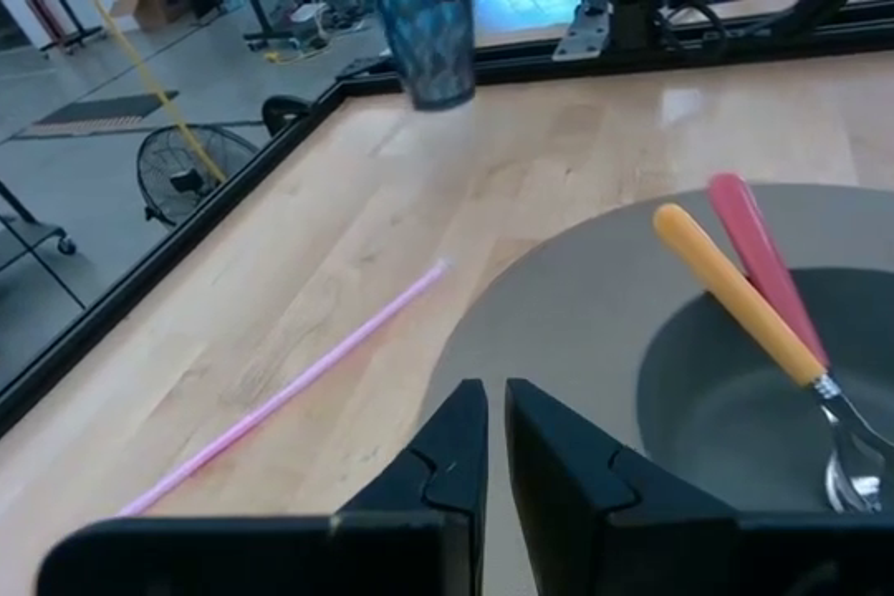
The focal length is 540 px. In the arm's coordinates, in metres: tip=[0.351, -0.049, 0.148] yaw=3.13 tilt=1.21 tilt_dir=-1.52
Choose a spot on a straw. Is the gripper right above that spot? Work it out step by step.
Straw: pixel (295, 389)
Going straight down, the gripper lands: below the picture
Offset right in the picture ≈ -0.136 m
Offset up in the picture ≈ 0.155 m
Picture right, in the arm's axes = (cos(yaw), sin(yaw)) = (cos(3.13), sin(3.13)) = (-1.000, 0.012)
Picture up, in the arm's axes = (-sin(yaw), cos(yaw)) = (-0.012, -1.000)
Move = offset right * picture right + offset up * picture up = -0.136 * (-1.000, 0.012) + 0.155 * (-0.012, -1.000) = (0.134, -0.157) m
Target = tip + move = (0.351, -0.049) + (0.134, -0.157) = (0.485, -0.206) m
Distance to move = sqrt(0.134^2 + (-0.157)^2) = 0.206 m
Lined up (within 0.02 m)? 0.206 >= 0.02, so no
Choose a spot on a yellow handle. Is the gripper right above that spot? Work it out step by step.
Yellow handle: pixel (740, 293)
Going straight down, the gripper lands: below the picture
Offset right in the picture ≈ 0.106 m
Offset up in the picture ≈ 0.106 m
Picture right, in the arm's axes = (cos(yaw), sin(yaw)) = (cos(3.13), sin(3.13)) = (-1.000, 0.012)
Picture up, in the arm's axes = (-sin(yaw), cos(yaw)) = (-0.012, -1.000)
Move = offset right * picture right + offset up * picture up = 0.106 * (-1.000, 0.012) + 0.106 * (-0.012, -1.000) = (-0.107, -0.105) m
Target = tip + move = (0.351, -0.049) + (-0.107, -0.105) = (0.244, -0.154) m
Distance to move = sqrt((-0.107)^2 + (-0.105)^2) = 0.150 m
Lined up (within 0.02 m)? 0.150 >= 0.02, so no
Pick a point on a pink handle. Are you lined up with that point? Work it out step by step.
Pink handle: pixel (760, 249)
Going straight down, the gripper lands: below the picture
Offset right in the picture ≈ 0.121 m
Offset up in the picture ≈ 0.124 m
Picture right, in the arm's axes = (cos(yaw), sin(yaw)) = (cos(3.13), sin(3.13)) = (-1.000, 0.012)
Picture up, in the arm's axes = (-sin(yaw), cos(yaw)) = (-0.012, -1.000)
Move = offset right * picture right + offset up * picture up = 0.121 * (-1.000, 0.012) + 0.124 * (-0.012, -1.000) = (-0.122, -0.123) m
Target = tip + move = (0.351, -0.049) + (-0.122, -0.123) = (0.229, -0.172) m
Distance to move = sqrt((-0.122)^2 + (-0.123)^2) = 0.173 m
Lined up (within 0.02 m)? 0.173 >= 0.02, so no
